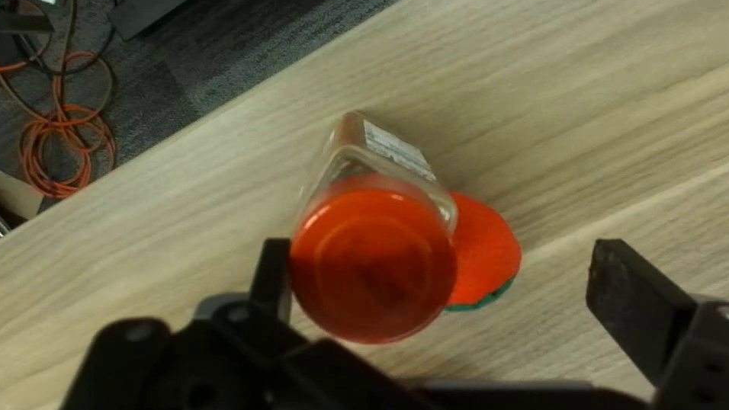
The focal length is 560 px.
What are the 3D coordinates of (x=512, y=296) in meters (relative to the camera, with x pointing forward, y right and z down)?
(0.265, 0.068, 0.042)

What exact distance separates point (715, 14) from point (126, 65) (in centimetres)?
126.5

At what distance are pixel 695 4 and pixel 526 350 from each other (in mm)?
165

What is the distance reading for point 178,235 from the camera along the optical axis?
25.6 centimetres

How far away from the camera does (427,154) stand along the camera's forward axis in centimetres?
24.4

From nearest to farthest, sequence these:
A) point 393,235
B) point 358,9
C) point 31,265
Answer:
1. point 393,235
2. point 31,265
3. point 358,9

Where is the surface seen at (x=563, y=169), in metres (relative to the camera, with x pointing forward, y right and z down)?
(0.247, 0.086, -0.016)

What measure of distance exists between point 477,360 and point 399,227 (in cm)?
15.7

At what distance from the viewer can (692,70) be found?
0.766 feet

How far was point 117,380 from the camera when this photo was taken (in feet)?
0.305

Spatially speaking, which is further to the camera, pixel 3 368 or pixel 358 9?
pixel 358 9

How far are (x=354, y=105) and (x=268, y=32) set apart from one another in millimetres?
1070

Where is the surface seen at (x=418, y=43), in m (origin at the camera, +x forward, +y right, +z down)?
(0.229, 0.022, -0.067)

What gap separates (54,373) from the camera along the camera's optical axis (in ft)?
0.915

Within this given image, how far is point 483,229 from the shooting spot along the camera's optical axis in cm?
22.2

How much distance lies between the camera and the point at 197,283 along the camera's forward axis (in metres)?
0.263

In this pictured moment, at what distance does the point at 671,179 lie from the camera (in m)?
0.248

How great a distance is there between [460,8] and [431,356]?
161 mm

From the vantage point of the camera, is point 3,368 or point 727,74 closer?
point 727,74

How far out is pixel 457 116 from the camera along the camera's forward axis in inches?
9.41

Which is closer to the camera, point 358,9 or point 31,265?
point 31,265

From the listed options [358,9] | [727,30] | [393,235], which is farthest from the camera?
[358,9]
